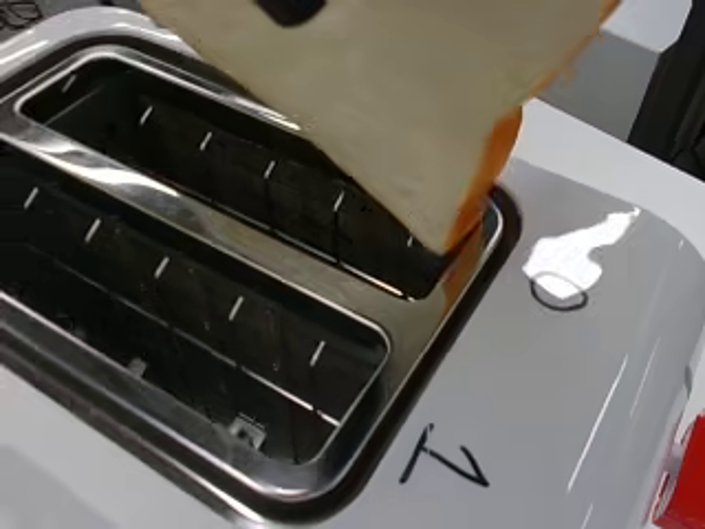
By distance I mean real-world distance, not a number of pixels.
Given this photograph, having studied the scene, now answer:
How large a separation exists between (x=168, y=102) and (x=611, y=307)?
159 mm

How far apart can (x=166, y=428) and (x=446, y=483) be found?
2.25 inches

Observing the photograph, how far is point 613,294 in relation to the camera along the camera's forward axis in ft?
0.526

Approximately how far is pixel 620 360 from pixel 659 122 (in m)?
1.245

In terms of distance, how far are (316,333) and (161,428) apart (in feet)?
0.151

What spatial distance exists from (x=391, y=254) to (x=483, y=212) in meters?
0.039

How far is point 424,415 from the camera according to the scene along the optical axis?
13.9 cm

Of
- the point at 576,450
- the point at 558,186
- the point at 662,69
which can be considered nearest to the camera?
the point at 576,450

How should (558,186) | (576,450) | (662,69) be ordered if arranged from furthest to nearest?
(662,69), (558,186), (576,450)

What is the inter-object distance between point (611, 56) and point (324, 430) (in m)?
1.221

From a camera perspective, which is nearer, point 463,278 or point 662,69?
point 463,278

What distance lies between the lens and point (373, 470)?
0.131 meters

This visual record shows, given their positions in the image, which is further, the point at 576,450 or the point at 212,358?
the point at 212,358

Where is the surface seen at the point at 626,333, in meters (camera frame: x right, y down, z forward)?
(0.062, 0.016, 0.153)

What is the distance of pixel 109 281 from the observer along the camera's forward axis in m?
0.214

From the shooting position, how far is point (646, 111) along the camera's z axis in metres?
1.254

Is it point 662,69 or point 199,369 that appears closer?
point 199,369

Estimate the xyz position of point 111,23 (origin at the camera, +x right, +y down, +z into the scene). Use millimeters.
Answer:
(-88, -87, 243)

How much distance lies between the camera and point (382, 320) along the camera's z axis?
0.509 feet

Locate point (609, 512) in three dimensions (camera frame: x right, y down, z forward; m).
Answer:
(0.048, 0.047, 0.127)

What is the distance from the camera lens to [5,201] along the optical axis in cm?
21.5

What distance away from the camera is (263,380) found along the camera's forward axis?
0.197m

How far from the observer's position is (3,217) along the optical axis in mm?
219
